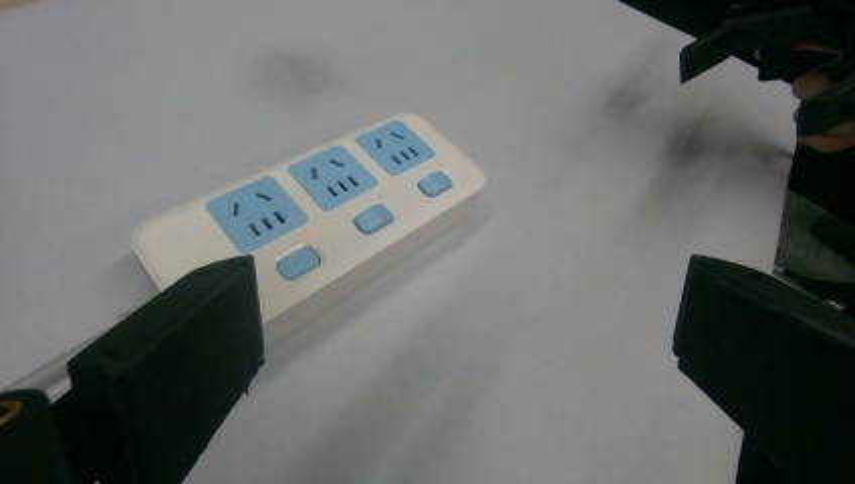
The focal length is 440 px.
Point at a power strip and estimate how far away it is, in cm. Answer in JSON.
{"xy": [327, 216], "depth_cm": 20.7}
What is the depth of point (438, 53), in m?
0.359
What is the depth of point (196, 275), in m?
0.079
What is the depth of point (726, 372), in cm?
7.6
